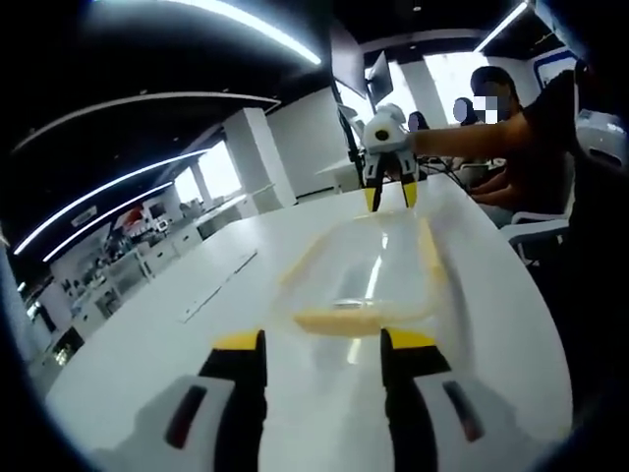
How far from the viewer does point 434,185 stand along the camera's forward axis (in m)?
0.57

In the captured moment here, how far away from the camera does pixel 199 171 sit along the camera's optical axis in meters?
5.60

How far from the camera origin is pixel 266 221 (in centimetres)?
88.1

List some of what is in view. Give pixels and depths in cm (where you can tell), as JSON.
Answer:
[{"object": "white table", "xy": [157, 324], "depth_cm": 35.6}, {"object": "clear storage box", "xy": [369, 270]}, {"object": "black shirt", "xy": [541, 138]}]

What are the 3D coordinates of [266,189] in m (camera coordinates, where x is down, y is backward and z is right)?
(-0.990, -4.259, -1.121)

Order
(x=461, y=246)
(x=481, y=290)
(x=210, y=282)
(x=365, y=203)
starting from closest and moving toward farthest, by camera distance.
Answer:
(x=481, y=290), (x=461, y=246), (x=210, y=282), (x=365, y=203)

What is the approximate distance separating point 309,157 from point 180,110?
3419 mm

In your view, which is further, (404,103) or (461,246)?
(404,103)

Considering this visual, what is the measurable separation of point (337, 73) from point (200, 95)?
3183mm

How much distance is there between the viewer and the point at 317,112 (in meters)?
4.62

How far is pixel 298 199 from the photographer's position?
18.155ft

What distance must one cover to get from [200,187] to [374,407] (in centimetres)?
703.8

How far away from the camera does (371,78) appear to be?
4.762 feet

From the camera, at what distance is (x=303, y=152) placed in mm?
5177

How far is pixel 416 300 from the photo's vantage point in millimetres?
221

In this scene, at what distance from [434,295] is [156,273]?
2.40 m

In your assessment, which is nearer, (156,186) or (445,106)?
(445,106)

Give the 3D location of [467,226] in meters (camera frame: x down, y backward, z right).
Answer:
(-0.017, -0.308, 0.267)
